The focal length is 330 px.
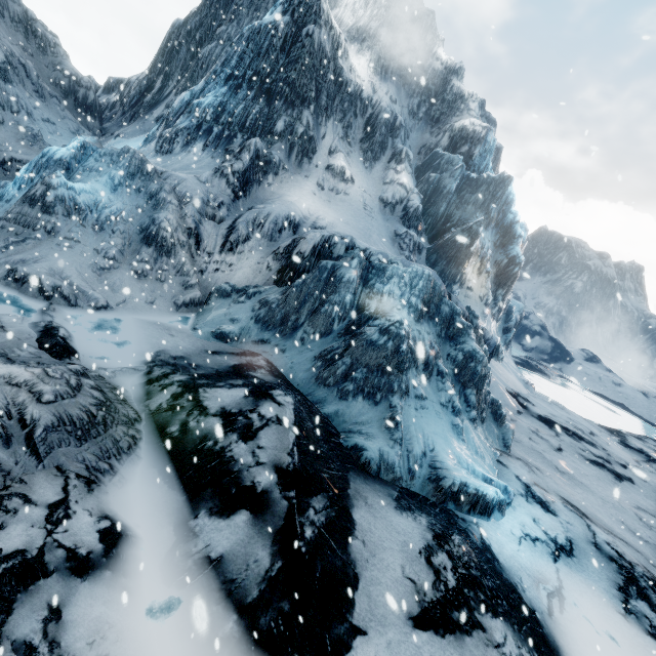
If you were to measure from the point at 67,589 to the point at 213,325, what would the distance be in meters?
8.73

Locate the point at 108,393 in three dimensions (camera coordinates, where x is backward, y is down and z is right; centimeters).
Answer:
(-703, 139, -471)

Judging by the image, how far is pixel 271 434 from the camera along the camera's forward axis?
6.93 m

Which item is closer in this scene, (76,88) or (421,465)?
(421,465)

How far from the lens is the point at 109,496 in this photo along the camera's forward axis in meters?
5.45

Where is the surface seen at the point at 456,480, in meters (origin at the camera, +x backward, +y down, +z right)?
(-8.66, 4.02, 3.40)

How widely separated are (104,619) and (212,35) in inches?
1610

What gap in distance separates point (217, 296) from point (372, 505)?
32.4 feet

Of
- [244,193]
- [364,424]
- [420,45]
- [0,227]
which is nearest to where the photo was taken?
[364,424]

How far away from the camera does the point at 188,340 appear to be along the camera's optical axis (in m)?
10.8

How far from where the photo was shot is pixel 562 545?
912 cm

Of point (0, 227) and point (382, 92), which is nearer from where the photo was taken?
point (0, 227)

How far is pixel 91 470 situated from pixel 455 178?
2916 centimetres

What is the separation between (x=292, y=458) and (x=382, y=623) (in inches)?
115

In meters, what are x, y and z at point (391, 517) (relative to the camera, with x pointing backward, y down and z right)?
(-6.85, 3.95, 1.32)

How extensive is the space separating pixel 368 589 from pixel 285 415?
3522 mm

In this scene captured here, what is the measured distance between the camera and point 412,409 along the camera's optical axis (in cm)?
1061

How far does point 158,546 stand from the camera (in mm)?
5148

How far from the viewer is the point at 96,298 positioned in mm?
10320

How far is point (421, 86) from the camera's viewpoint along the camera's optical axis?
32.0m

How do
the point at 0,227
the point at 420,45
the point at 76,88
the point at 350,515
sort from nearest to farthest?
the point at 350,515 → the point at 0,227 → the point at 76,88 → the point at 420,45

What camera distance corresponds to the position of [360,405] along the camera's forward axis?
33.0 feet
